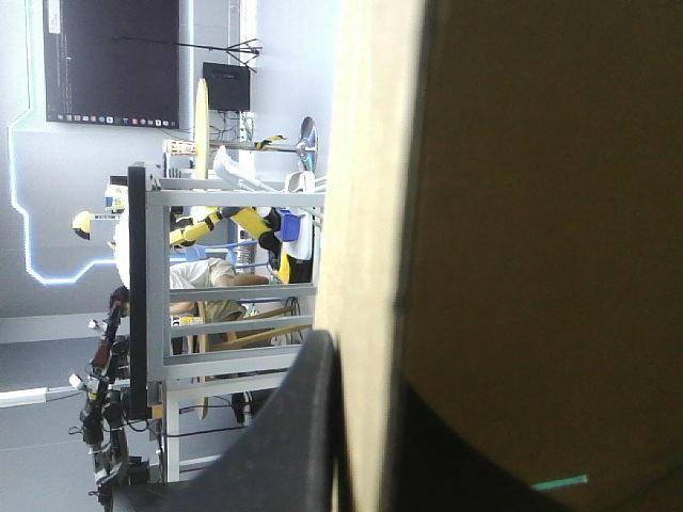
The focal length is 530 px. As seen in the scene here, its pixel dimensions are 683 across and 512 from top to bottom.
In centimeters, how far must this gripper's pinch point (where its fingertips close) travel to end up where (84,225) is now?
407.7

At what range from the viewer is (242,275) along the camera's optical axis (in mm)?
4797

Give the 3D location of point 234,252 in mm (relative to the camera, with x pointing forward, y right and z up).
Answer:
(5194, -1013, -221)

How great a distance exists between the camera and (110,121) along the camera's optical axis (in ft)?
17.523

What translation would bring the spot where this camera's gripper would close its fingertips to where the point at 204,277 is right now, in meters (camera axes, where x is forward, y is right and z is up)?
(4.684, -1.208, -0.406)

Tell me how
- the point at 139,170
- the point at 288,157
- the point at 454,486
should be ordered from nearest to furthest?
1. the point at 454,486
2. the point at 139,170
3. the point at 288,157

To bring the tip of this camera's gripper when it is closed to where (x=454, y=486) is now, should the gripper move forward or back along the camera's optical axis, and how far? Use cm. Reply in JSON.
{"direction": "back", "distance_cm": 5.8}

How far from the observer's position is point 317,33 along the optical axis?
3.726 metres

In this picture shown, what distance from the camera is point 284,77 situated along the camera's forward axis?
439.4 cm

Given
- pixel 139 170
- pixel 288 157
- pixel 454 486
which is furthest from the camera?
pixel 288 157

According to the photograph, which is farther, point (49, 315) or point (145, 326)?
point (49, 315)

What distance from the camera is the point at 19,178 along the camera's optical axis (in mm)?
5223

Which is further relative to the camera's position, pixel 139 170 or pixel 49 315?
pixel 49 315

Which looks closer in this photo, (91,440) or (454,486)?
(454,486)

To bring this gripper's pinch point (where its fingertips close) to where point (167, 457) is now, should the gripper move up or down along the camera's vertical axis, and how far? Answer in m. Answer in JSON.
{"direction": "down", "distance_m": 1.011}

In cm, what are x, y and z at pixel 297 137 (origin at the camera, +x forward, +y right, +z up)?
(410.0, -31.0, 72.3)

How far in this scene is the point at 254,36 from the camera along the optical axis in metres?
5.187

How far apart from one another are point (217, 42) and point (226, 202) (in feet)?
13.605

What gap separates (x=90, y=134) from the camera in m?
5.321

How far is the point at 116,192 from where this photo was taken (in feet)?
10.048

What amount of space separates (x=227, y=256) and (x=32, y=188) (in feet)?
6.695

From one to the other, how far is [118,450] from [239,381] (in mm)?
693

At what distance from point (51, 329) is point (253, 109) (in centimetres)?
300.2

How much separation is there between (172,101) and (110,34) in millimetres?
831

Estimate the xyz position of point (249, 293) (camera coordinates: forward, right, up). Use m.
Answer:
(3.459, -0.576, -0.421)

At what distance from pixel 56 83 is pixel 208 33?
155.5cm

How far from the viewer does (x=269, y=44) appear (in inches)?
187.24
